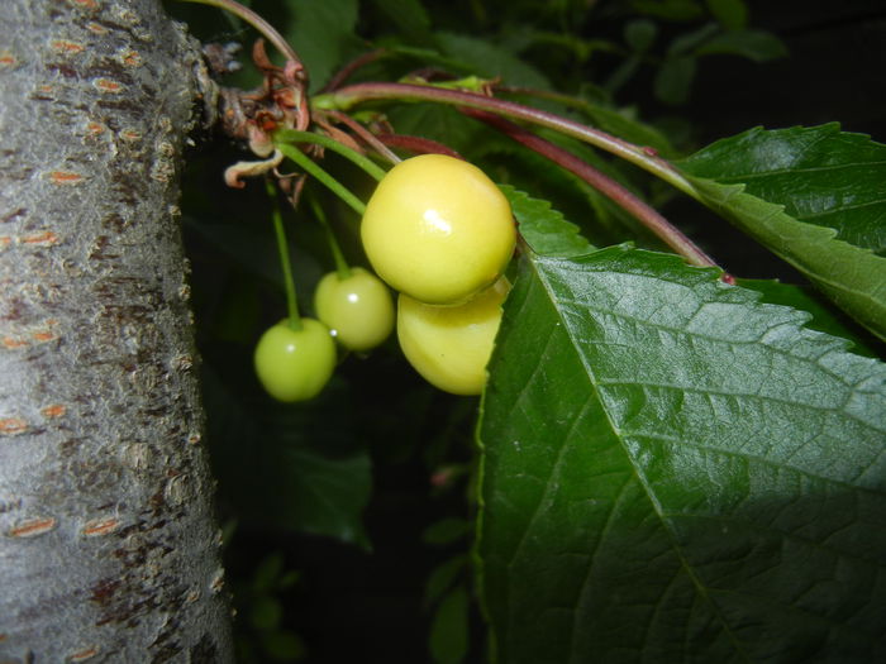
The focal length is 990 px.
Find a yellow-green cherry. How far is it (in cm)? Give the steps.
Position in the image: (438, 229)
Edge pixels: (372, 194), (504, 266)
Apparent size = √((504 − 372)² + (266 − 194)²) = 150 px
Real size ≈ 1.7 cm
Depth = focal length × real size ÷ apparent size = 990 × 1.7 ÷ 150 = 11.2 cm
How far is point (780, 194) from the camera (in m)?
0.130
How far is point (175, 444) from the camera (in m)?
0.106
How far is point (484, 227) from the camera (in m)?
0.111
